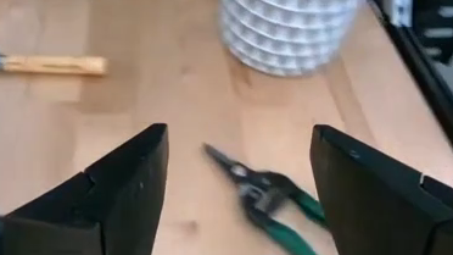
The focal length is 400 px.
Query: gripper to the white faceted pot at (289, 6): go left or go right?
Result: Right.
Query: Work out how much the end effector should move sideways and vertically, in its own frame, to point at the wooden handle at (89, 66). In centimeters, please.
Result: 11.4cm left, then 6.3cm down.
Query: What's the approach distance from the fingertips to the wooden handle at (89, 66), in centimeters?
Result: 24.4cm.
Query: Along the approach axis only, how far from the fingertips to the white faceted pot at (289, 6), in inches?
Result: 8.5in.
